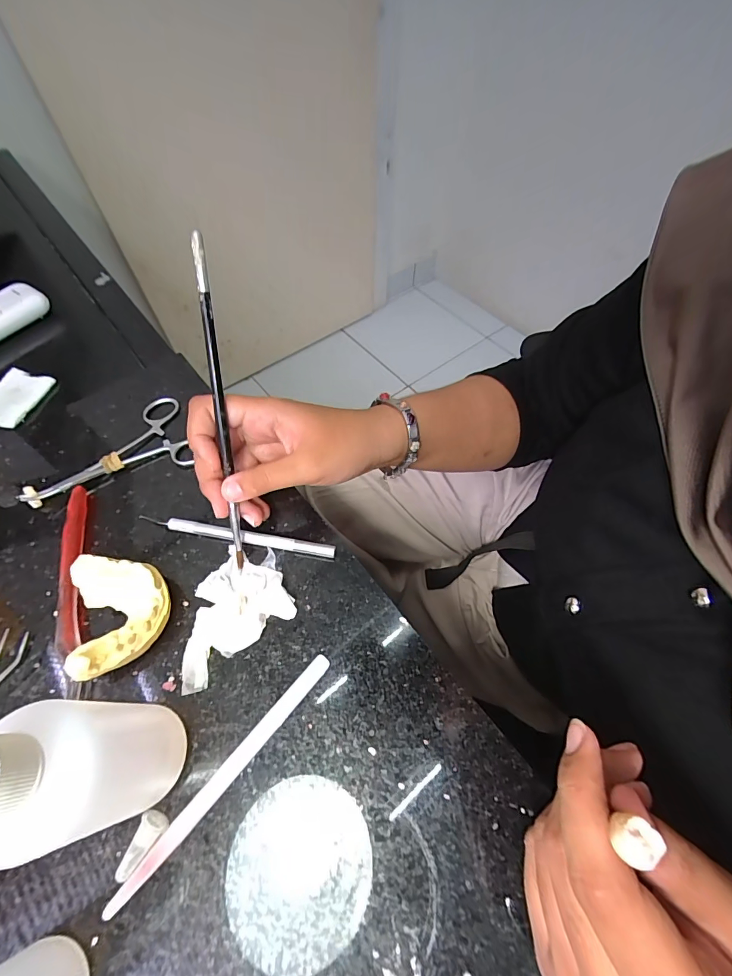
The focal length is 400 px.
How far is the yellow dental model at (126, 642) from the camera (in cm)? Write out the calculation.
Edge pixels: (91, 554), (91, 681)
Actual size across the line of sight ≈ 7.4 cm
Apparent size = 681 − 554 = 127 px
Depth = focal length × actual size ÷ apparent size = 400 × 7.4 ÷ 127 = 23.3 cm
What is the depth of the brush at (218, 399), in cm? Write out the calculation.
Edge pixels: (196, 230), (239, 567)
Actual size across the line of sight ≈ 19.7 cm
Apparent size = √((239 − 196)² + (567 − 230)²) = 340 px
Depth = focal length × actual size ÷ apparent size = 400 × 19.7 ÷ 340 = 23.2 cm
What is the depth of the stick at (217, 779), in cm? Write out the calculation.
Edge pixels: (326, 657), (103, 919)
Actual size across the line of sight ≈ 17.5 cm
Apparent size = √((326 − 103)² + (919 − 657)²) = 344 px
Depth = focal length × actual size ÷ apparent size = 400 × 17.5 ÷ 344 = 20.3 cm
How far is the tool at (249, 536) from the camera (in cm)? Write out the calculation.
Edge pixels: (141, 518), (335, 552)
Actual size across the line of sight ≈ 13.2 cm
Apparent size = √((335 − 141)² + (552 − 518)²) = 197 px
Depth = focal length × actual size ÷ apparent size = 400 × 13.2 ÷ 197 = 26.8 cm
